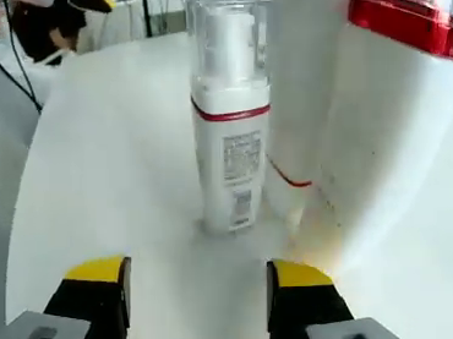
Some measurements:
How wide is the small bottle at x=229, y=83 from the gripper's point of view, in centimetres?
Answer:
3.0 cm
